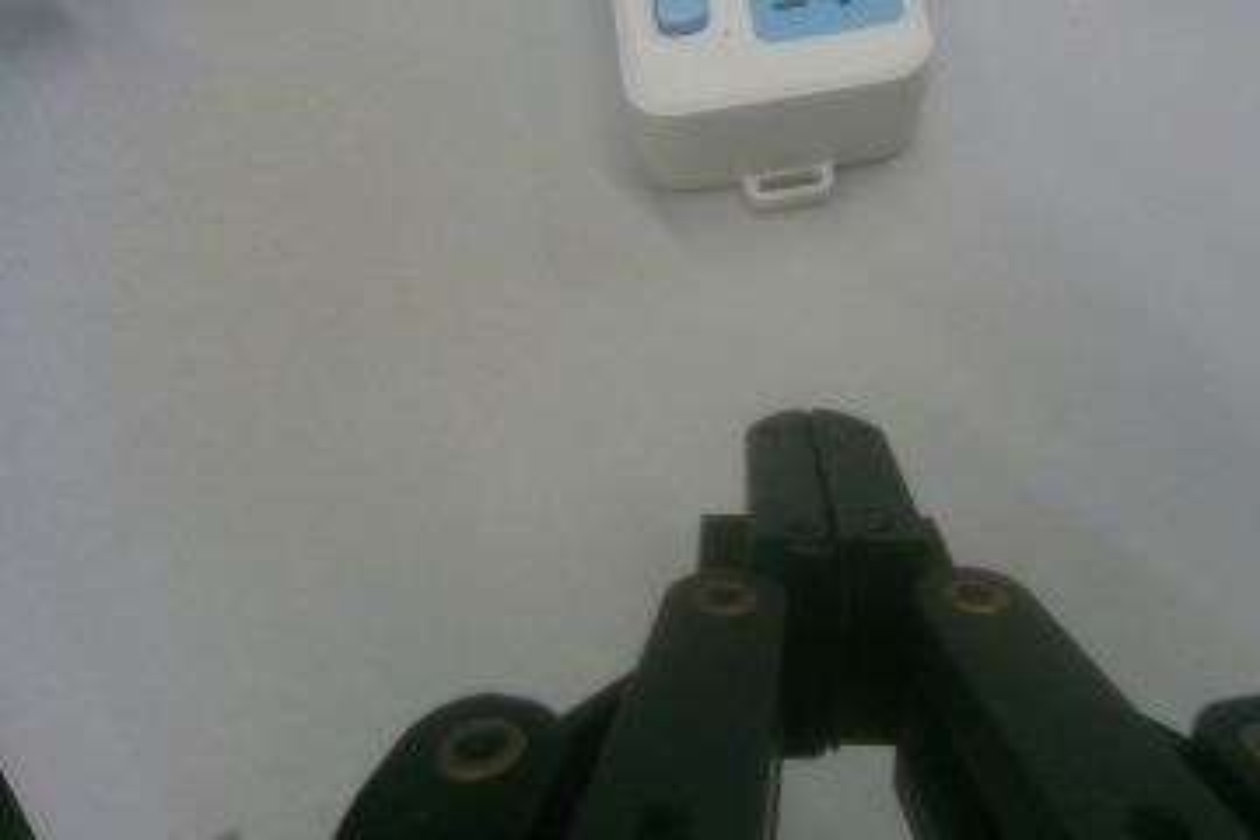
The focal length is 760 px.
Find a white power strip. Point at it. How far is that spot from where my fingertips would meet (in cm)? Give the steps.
Where the fingertips would meet: at (800, 464), depth ≈ 11.2 cm
White power strip: at (775, 85), depth ≈ 16.6 cm
Ahead = object depth - fingertip depth = 16.6 - 11.2 = 5.4 cm
Right of the fingertips ≈ -0.1 cm
Down from the fingertips ≈ -8.0 cm
Distance = sqrt(ahead^2 + right^2 + down^2) = sqrt(5.4^2 + (-0.1)^2 + (-8.0)^2) = 9.7 cm
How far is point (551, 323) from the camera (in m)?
0.182
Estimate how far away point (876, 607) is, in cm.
8.0
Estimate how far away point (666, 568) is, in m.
0.160
